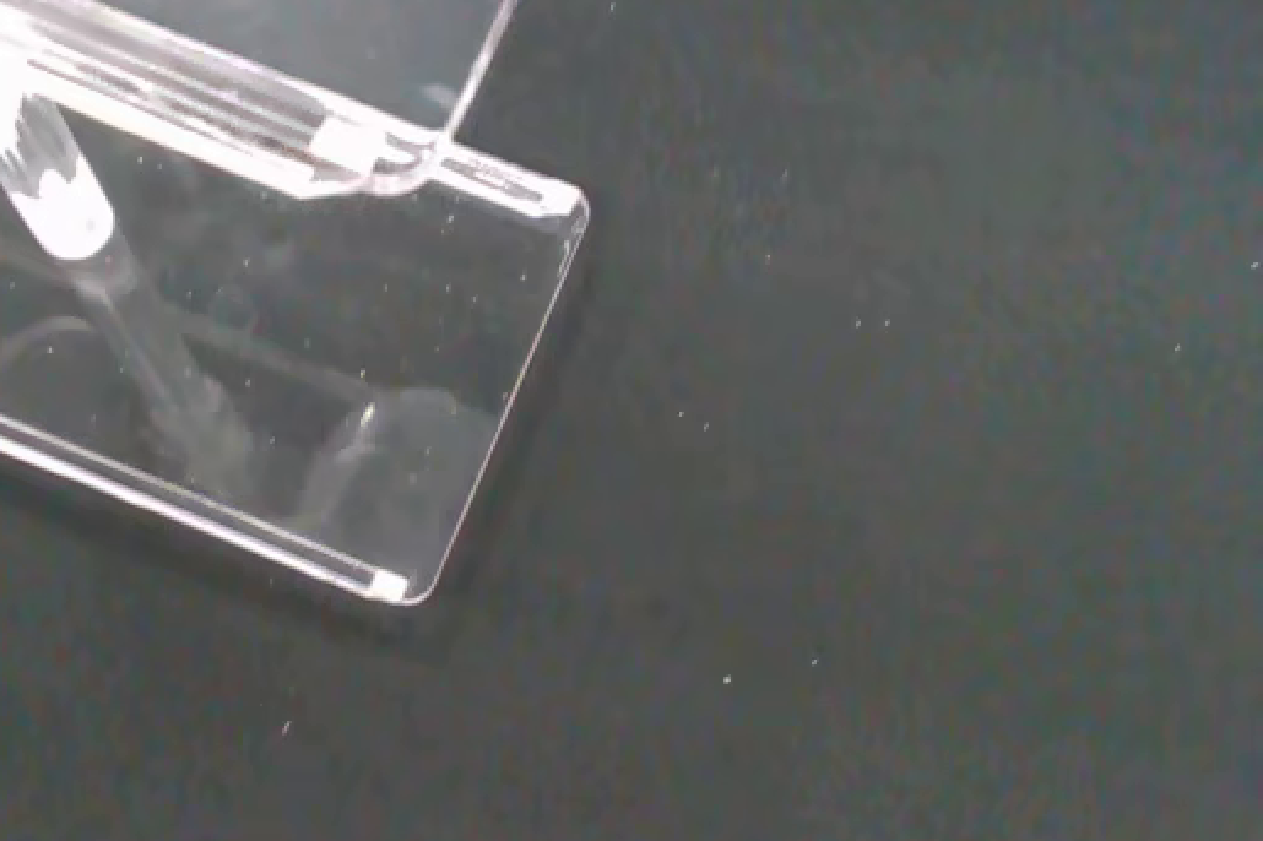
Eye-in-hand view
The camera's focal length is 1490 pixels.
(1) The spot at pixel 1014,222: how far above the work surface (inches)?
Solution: Approximately 0.0 inches.
